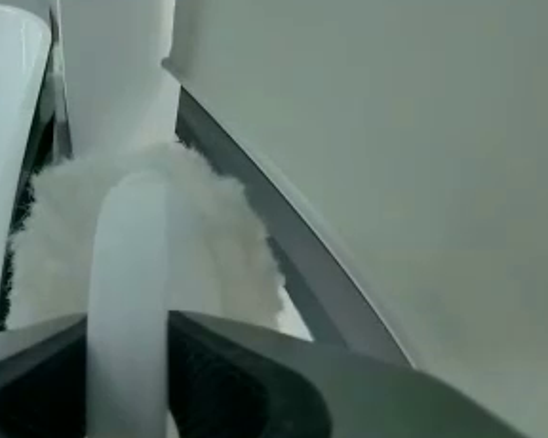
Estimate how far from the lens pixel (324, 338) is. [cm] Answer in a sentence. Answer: Pixel (324, 338) lies at roughly 34.9 centimetres from the camera.
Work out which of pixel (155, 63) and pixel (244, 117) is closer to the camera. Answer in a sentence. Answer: Of pixel (155, 63) and pixel (244, 117), nearest the camera position is pixel (244, 117).
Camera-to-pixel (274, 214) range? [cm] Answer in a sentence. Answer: The camera is separated from pixel (274, 214) by 42.5 centimetres.
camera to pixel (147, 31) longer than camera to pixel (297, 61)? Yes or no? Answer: yes
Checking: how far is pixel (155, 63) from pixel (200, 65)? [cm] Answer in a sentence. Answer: Measured point to point, pixel (155, 63) and pixel (200, 65) are 11.7 centimetres apart.
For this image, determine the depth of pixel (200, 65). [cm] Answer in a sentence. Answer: From where the picture was taken, pixel (200, 65) is about 30.9 centimetres away.
